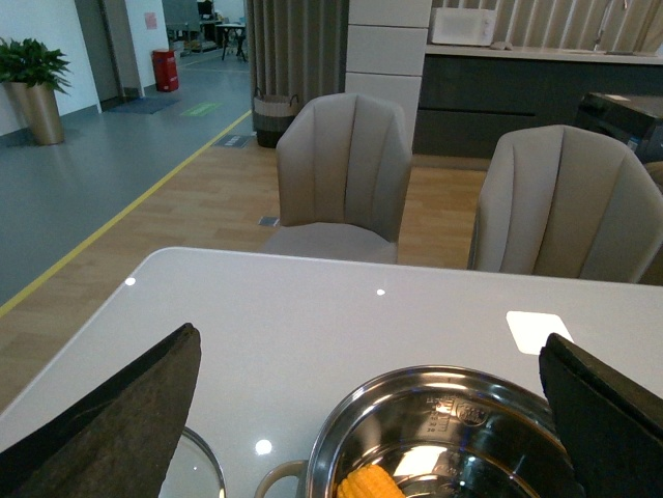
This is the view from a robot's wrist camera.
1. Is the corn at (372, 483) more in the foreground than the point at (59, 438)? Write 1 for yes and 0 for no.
0
